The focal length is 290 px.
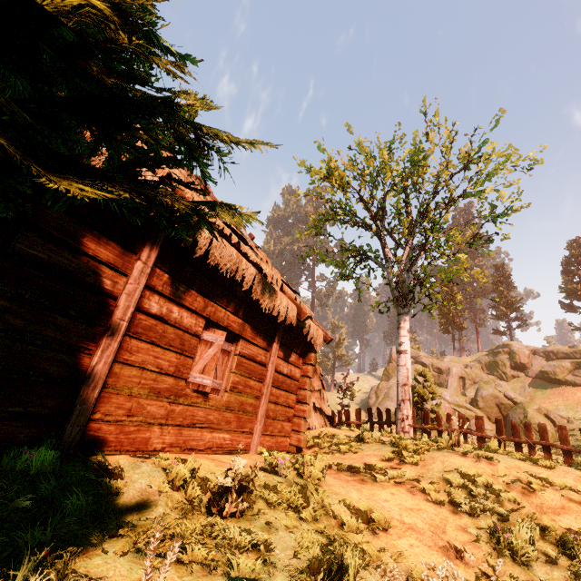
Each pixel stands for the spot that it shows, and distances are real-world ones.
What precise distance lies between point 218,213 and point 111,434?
3.55m

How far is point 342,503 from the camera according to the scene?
4.17 m

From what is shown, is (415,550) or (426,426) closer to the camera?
(415,550)

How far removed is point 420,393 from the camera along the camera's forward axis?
14266 mm

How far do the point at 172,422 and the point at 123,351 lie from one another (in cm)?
148

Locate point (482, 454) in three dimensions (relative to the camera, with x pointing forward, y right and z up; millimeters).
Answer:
(6223, 4113, -3510)

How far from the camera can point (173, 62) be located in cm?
118

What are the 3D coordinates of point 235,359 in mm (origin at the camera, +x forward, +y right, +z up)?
(6051, -1144, -1447)

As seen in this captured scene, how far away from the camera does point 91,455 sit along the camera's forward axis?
3.57 m

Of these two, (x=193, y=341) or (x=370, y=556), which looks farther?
(x=193, y=341)

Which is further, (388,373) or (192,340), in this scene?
(388,373)

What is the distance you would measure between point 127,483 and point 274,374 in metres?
4.30

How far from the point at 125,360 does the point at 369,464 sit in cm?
526

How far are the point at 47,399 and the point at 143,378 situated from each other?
115 cm

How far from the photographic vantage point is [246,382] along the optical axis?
6328 millimetres

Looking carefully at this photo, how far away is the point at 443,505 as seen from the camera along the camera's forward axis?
4.75 metres

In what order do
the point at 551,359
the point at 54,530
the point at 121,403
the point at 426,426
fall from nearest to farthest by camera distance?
the point at 54,530, the point at 121,403, the point at 426,426, the point at 551,359

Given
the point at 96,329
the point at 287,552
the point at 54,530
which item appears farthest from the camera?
the point at 96,329

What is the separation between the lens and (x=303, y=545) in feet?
10.3

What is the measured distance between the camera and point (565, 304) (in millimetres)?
38812

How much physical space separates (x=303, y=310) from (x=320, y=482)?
12.4ft

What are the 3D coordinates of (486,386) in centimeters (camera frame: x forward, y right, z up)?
(3016, 2031, -994)

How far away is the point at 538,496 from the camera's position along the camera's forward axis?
5.21 meters
